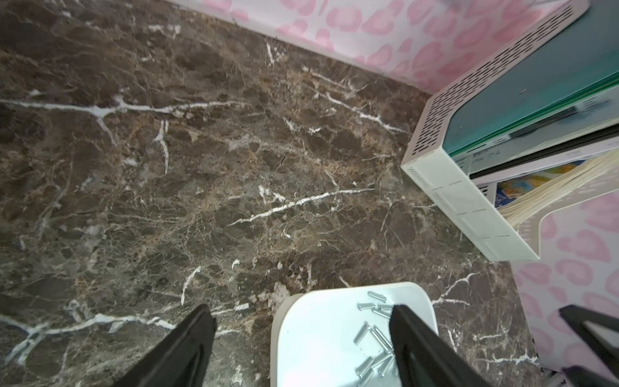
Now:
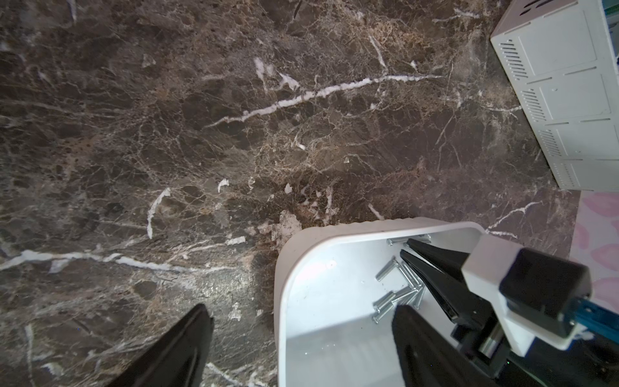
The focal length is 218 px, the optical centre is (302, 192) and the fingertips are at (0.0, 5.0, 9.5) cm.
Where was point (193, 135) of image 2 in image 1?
[219, 231]
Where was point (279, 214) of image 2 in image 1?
[273, 285]
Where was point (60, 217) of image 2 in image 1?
[127, 288]
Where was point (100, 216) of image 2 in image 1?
[152, 287]
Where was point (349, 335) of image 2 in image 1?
out of view
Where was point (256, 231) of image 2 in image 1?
[257, 299]
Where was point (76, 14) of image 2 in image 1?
[167, 170]
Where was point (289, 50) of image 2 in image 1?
[278, 180]
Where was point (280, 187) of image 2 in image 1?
[274, 264]
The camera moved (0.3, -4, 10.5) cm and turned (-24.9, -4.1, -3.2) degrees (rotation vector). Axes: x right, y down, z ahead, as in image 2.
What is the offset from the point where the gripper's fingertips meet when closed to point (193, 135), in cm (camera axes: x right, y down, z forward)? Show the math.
In image 1: (219, 231)
Lens distortion: small
With the camera's turn undone = (219, 231) rotated by (24.9, 4.1, 3.2) degrees = (236, 130)
Disparity in x = 236 - 193 = 43 px
Pixels from centre = 236 - 302 = -66 px
Depth = (focal length * move right - pixels from centre * move ahead) / disparity = (218 * 0.3 - (-66) * 10.5) / 43 = (65.4 - (-693)) / 43 = 758.4 / 43 = 17.6 cm
Right of the camera ≈ -8.8 cm
Down from the camera ≈ -4.3 cm
Offset = (right, down, depth) - fingertips = (-8.8, -4.3, 17.6) - (0.0, 5.0, 9.5) = (-8.8, -9.3, 8.1) cm
If I closed now, would that point be between the fingertips? no
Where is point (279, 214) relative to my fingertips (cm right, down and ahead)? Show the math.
In image 1: (273, 285)
Lens distortion: small, but non-square pixels can throw off triangulation
Estimated depth ≈ 21.6 cm
Right of the camera ≈ -2.4 cm
Down from the camera ≈ 2.0 cm
Offset = (right, down, depth) - fingertips = (-2.4, 2.0, 21.6) - (0.0, 5.0, 9.5) = (-2.4, -3.0, 12.1) cm
If I closed now, would that point be between the fingertips? no
